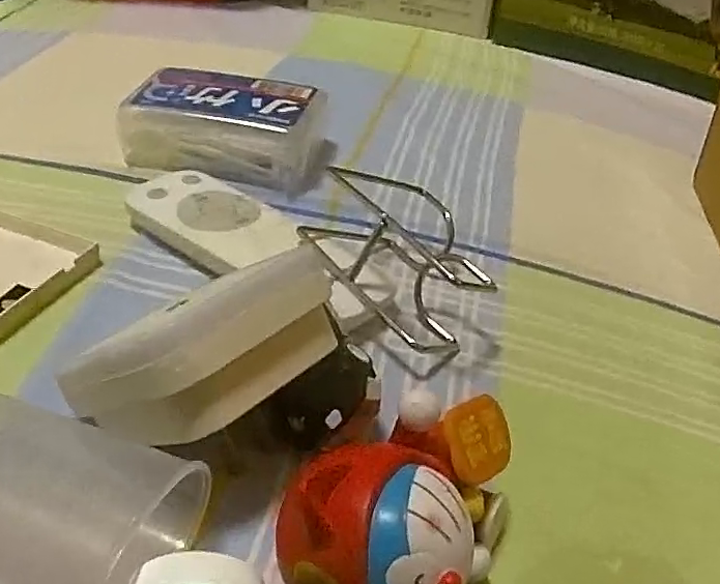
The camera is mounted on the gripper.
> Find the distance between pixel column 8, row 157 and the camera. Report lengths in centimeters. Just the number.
33.6
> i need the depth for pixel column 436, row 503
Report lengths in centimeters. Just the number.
15.5
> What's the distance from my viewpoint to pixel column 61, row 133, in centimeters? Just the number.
35.8
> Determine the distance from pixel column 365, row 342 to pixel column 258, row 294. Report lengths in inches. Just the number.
3.3
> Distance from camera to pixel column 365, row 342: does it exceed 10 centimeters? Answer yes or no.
Yes
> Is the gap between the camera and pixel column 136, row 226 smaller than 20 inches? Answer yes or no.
Yes
